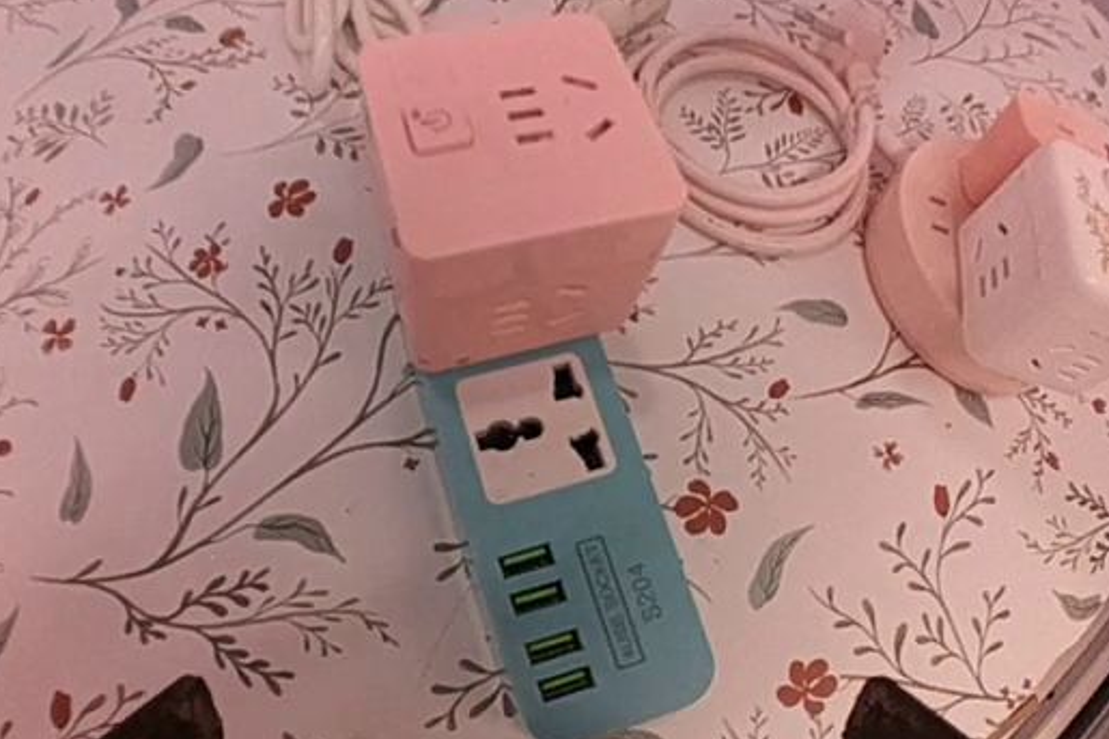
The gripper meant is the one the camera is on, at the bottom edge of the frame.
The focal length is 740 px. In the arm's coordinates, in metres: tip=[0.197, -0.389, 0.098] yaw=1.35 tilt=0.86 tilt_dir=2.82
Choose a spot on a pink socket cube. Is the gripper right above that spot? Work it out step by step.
Pink socket cube: pixel (530, 182)
Going straight down, the gripper lands at: (491, 700)
Gap right in the picture ≈ -0.001 m
Gap up in the picture ≈ 0.098 m
Picture right, in the arm's axes = (cos(yaw), sin(yaw)) = (cos(1.35), sin(1.35)) = (0.219, 0.976)
Picture up, in the arm's axes = (-sin(yaw), cos(yaw)) = (-0.976, 0.219)
Move = gap right × picture right + gap up × picture up = -0.001 × (0.219, 0.976) + 0.098 × (-0.976, 0.219) = (-0.096, 0.020) m
New position = tip + move = (0.197, -0.389) + (-0.096, 0.020) = (0.101, -0.369) m
Distance to move = √((-0.096)² + 0.020²) = 0.098 m
Lined up (within 0.02 m)? 0.098 ≥ 0.02, so no
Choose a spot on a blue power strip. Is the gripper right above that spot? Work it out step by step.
Blue power strip: pixel (597, 636)
Going straight down, the gripper lands at: (491, 700)
Gap right in the picture ≈ 0.023 m
Gap up in the picture ≈ 0.017 m
Picture right, in the arm's axes = (cos(yaw), sin(yaw)) = (cos(1.35), sin(1.35)) = (0.219, 0.976)
Picture up, in the arm's axes = (-sin(yaw), cos(yaw)) = (-0.976, 0.219)
Move = gap right × picture right + gap up × picture up = 0.023 × (0.219, 0.976) + 0.017 × (-0.976, 0.219) = (-0.012, 0.026) m
New position = tip + move = (0.197, -0.389) + (-0.012, 0.026) = (0.185, -0.363) m
Distance to move = √((-0.012)² + 0.026²) = 0.029 m
Lined up (within 0.02 m)? 0.029 ≥ 0.02, so no
